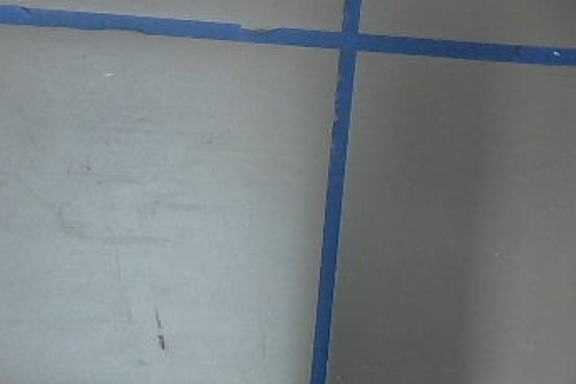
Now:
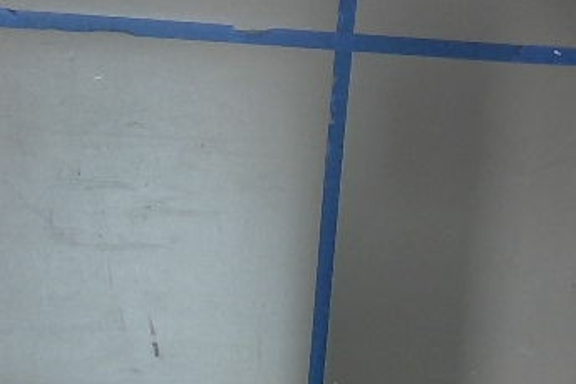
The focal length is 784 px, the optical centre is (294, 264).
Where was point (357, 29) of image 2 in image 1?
[362, 29]
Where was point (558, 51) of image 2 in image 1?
[557, 51]
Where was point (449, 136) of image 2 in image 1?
[451, 134]
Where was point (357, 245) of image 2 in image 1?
[360, 241]
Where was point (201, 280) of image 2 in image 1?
[207, 274]
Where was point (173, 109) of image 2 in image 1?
[181, 106]
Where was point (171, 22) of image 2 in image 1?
[180, 21]
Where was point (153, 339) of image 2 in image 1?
[159, 332]
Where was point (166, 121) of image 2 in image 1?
[174, 117]
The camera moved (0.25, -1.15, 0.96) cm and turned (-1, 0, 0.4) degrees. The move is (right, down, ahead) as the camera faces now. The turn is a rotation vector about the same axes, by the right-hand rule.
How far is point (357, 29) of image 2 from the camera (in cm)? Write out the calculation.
Same point in image 1: (362, 29)
Lens distortion: small
Corrected for the turn = (362, 29) rotated by (1, 0, -0.4) degrees = (361, 14)
Shift in y = 14 - 29 = -15 px
Pixels from centre = 14 - 264 = -250 px
Depth = (focal length * move down - pixels from centre * move ahead) / shift = (784 * (-1.15) - (-250) * 0.96) / (-15) = (-901.6 - (-240)) / (-15) = -661.6 / (-15) = 44.1 cm
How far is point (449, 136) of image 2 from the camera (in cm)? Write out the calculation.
Same point in image 1: (451, 134)
Lens distortion: small
Corrected for the turn = (451, 134) rotated by (1, 0, -0.4) degrees = (451, 119)
Shift in y = 119 - 136 = -17 px
Pixels from centre = 119 - 264 = -145 px
Depth = (focal length * move down - pixels from centre * move ahead) / shift = (784 * (-1.15) - (-145) * 0.96) / (-17) = (-901.6 - (-139.2)) / (-17) = -762.4 / (-17) = 44.8 cm
